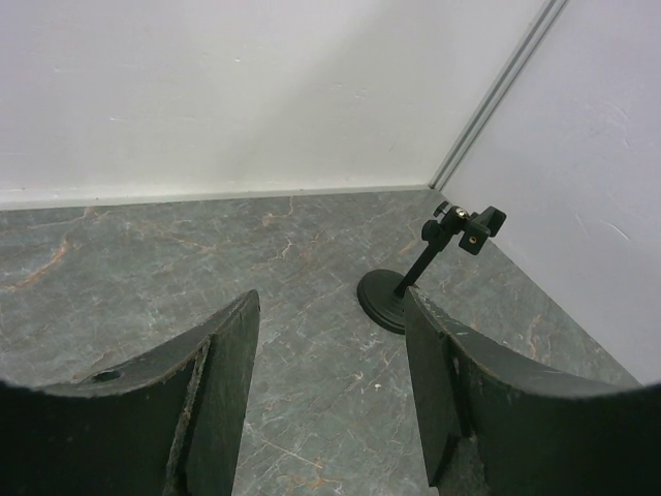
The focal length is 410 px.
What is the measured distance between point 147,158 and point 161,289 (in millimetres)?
196

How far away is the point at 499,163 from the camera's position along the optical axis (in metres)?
0.89

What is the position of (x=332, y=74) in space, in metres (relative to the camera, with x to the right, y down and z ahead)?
(-0.007, -0.265, 0.612)

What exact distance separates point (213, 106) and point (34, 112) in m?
0.20

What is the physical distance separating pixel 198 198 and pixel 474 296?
476 mm

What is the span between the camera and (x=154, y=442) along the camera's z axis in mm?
63

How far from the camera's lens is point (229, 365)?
10.6 centimetres

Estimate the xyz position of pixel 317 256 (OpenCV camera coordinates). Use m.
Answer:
(-0.028, 0.011, 0.605)

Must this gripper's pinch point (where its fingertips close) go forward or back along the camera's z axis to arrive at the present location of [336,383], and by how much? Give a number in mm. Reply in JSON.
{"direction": "forward", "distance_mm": 304}

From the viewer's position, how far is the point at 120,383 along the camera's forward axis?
7.0cm

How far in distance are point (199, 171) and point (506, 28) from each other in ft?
2.04

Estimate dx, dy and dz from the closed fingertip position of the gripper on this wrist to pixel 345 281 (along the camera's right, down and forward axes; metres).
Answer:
(0.015, 0.028, 0.438)

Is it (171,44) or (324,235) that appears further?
(324,235)

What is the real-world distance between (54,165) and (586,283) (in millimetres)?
893

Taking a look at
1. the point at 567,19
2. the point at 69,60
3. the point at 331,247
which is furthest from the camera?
the point at 567,19

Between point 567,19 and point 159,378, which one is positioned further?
point 567,19

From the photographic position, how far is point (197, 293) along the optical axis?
1.538 ft

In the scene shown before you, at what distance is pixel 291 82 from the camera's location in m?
0.58

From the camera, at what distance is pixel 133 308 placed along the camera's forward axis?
16.64 inches

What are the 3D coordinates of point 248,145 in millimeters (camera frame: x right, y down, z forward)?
(-134, -159, 616)

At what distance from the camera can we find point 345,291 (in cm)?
57.2

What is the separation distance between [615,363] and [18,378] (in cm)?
85.7

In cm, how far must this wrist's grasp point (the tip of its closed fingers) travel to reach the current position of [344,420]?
31.8

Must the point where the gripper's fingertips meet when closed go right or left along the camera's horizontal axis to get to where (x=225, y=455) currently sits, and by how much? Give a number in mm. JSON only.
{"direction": "left", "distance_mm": 27}

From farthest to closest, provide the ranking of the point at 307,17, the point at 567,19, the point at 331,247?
the point at 567,19
the point at 331,247
the point at 307,17

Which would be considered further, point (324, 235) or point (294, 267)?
point (324, 235)

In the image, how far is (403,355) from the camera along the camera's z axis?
526 mm
